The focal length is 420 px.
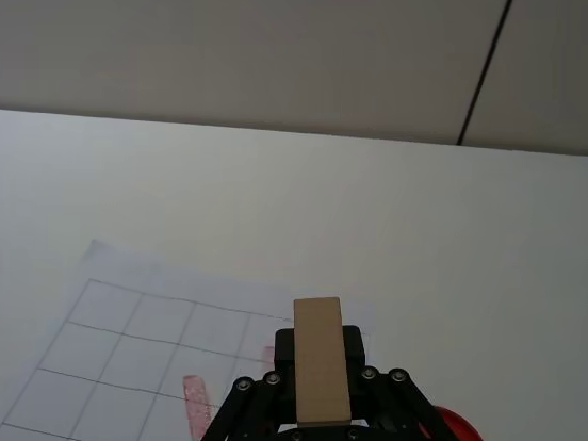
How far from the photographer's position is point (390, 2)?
0.33 m

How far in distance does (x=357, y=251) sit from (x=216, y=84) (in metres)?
0.21

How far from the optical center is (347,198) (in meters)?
0.36

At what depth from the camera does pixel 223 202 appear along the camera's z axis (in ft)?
1.17

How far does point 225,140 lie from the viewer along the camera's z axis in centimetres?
40.6

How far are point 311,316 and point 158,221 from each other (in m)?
0.21

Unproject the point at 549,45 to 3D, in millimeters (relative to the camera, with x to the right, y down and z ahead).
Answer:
(207, -143, 337)

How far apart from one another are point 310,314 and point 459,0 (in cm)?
28.4

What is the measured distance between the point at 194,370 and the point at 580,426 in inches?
9.62

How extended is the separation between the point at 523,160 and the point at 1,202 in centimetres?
46.3

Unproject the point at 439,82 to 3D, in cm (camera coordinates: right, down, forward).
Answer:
(12.9, -12.3, 37.2)

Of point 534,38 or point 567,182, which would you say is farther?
point 567,182

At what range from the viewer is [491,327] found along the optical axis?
0.29m

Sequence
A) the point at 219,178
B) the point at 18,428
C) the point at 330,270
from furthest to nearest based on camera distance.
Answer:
1. the point at 219,178
2. the point at 330,270
3. the point at 18,428

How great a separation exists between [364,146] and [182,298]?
0.22 metres

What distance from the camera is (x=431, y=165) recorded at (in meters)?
0.39

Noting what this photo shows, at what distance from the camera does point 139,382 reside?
0.26 meters

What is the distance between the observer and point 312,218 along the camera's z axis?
34.9cm

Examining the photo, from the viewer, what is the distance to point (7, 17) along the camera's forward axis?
377 millimetres

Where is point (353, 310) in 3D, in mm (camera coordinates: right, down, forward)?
(42, 64, 297)

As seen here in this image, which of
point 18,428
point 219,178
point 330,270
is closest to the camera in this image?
point 18,428

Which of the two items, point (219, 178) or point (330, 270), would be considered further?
point (219, 178)

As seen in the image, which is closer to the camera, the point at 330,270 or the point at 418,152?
the point at 330,270
